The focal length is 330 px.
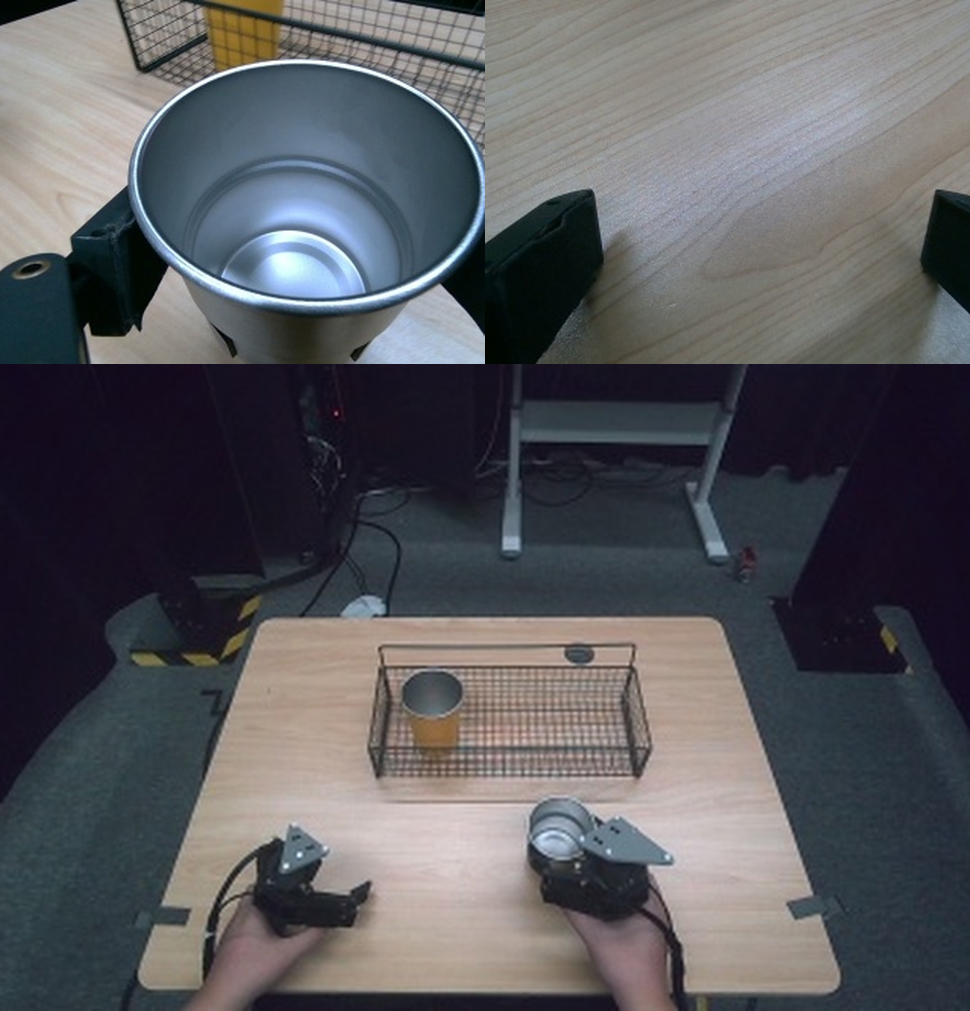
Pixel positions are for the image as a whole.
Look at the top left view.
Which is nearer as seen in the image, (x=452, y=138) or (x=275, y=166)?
(x=452, y=138)

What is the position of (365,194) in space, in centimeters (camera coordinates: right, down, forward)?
(3.9, 0.4, 10.1)

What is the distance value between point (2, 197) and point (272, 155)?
0.198m

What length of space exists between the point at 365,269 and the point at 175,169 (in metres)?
0.069

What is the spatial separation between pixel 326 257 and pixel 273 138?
4.8cm

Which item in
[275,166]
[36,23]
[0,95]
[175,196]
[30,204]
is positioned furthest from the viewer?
[36,23]

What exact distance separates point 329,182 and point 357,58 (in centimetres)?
26.3

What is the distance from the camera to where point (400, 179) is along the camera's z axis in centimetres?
8.9

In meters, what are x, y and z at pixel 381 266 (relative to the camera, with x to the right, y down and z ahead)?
(0.043, 0.026, 0.098)

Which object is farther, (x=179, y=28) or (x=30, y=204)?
(x=179, y=28)

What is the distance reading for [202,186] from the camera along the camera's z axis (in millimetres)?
98

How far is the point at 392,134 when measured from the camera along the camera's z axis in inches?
3.42

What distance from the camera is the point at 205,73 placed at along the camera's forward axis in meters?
0.314

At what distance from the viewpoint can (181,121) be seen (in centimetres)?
8.5

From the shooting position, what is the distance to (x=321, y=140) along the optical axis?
100mm

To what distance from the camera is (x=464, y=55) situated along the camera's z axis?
0.319 meters

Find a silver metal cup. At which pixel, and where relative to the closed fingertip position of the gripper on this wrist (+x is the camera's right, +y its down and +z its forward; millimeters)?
[303,205], offset (5, 2, 6)

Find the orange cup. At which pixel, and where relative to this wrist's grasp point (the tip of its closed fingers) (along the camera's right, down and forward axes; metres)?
[246, 30], offset (-0.014, -0.128, 0.153)

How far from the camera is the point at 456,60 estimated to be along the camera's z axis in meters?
0.150
